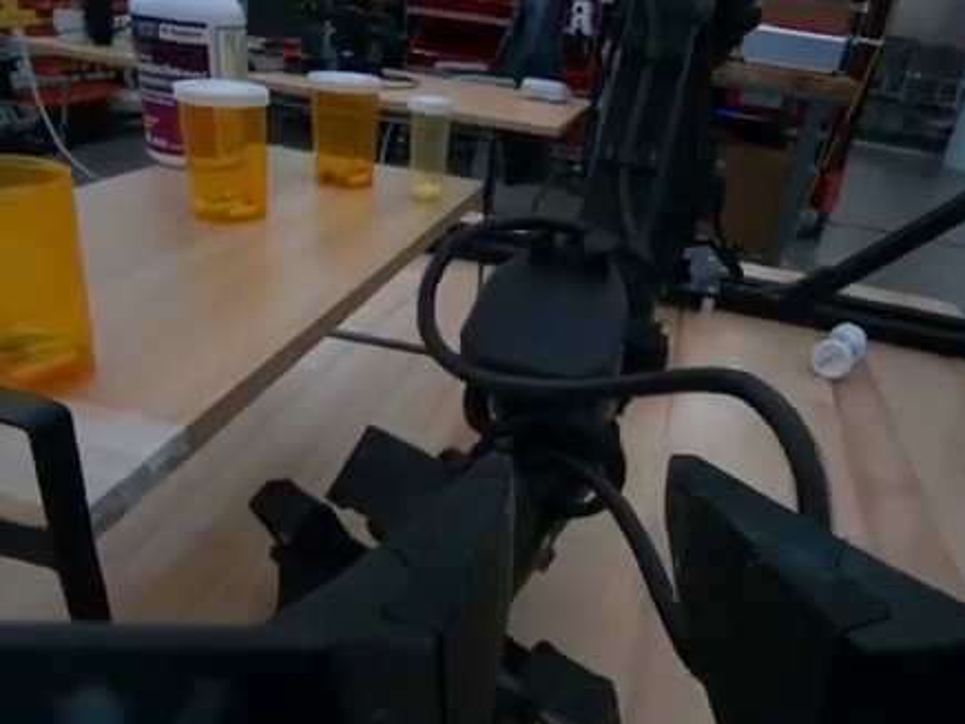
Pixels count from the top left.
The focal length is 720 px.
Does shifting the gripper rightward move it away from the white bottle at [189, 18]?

Yes.

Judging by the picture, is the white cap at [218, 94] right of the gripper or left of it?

Left.

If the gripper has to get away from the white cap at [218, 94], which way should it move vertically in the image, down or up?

Down.

